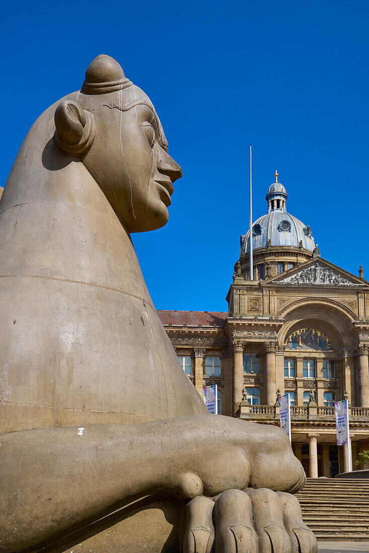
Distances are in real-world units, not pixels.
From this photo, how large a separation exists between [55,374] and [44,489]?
0.58 m

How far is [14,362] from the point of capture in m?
3.05

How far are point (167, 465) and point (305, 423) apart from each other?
35.7m

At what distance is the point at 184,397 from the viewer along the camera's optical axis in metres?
3.72

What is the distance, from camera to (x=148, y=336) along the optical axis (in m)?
3.64

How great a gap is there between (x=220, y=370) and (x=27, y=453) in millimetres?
40936

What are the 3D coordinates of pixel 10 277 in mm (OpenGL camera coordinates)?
(-957, -7, -3412)

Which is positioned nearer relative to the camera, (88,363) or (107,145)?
(88,363)

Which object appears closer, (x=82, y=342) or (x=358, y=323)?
(x=82, y=342)

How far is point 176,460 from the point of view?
9.63ft

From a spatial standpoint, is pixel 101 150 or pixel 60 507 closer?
pixel 60 507

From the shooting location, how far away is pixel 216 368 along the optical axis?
142ft

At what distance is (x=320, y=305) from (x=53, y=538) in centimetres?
4009

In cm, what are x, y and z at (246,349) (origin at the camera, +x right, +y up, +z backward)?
(422, -495, -4184)

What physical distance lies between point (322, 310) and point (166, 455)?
40.3m

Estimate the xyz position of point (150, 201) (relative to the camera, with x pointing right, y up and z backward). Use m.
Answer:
(-0.22, 0.49, -4.07)

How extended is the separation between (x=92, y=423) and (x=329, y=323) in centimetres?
4044

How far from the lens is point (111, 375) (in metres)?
3.26

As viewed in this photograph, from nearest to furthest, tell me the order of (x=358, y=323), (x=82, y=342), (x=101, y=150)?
1. (x=82, y=342)
2. (x=101, y=150)
3. (x=358, y=323)

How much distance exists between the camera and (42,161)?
3.87 m

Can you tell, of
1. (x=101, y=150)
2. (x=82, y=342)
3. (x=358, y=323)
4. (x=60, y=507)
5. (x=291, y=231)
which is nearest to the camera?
(x=60, y=507)

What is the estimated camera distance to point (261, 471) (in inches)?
120

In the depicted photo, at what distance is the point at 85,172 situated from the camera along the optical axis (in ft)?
12.7
